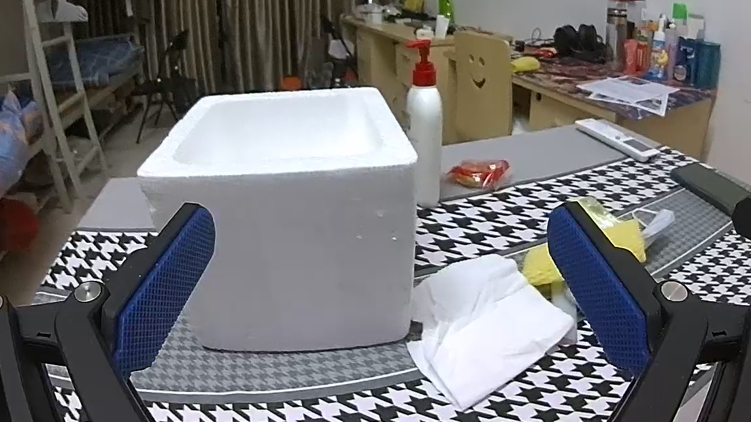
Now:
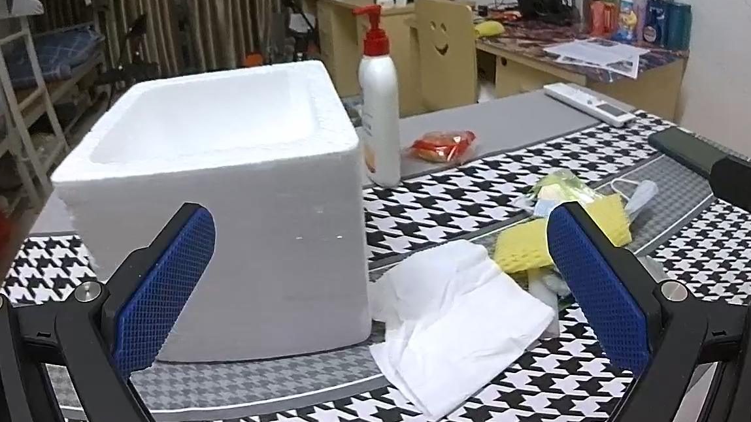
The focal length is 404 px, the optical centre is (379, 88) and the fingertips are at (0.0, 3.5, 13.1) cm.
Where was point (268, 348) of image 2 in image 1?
[313, 341]
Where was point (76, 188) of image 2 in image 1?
[161, 183]
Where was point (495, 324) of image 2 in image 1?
[520, 328]
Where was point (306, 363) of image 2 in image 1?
[348, 356]
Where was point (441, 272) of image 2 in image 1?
[474, 282]
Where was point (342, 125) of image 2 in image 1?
[403, 143]
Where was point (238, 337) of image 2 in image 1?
[286, 328]
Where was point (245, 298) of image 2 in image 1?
[301, 291]
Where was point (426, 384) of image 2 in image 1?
[456, 378]
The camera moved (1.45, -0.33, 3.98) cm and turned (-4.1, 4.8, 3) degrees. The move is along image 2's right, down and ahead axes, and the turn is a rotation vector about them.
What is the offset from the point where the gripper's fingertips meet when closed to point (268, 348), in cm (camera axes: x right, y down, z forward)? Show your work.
Match in image 1: (313, 341)
Lens distortion: too large to triangulate
Estimated depth ≈ 22.1 cm
Right of the camera ≈ -7.4 cm
Down from the camera ≈ 17.4 cm
From the fingertips = (right, down, depth) − fingertips = (-7.4, 17.4, 22.1) − (0.0, 3.5, 13.1) = (-7.4, 13.9, 9.0) cm
Would closing now pinch that exact spot? no
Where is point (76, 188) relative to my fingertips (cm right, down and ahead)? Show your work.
Match in image 1: (161, 183)
Lens distortion: too large to triangulate
Estimated depth ≈ 15.9 cm
Right of the camera ≈ -15.5 cm
Down from the camera ≈ 5.1 cm
From the fingertips = (right, down, depth) − fingertips = (-15.5, 5.1, 15.9) − (0.0, 3.5, 13.1) = (-15.5, 1.6, 2.8) cm
Would closing now pinch that exact spot? no
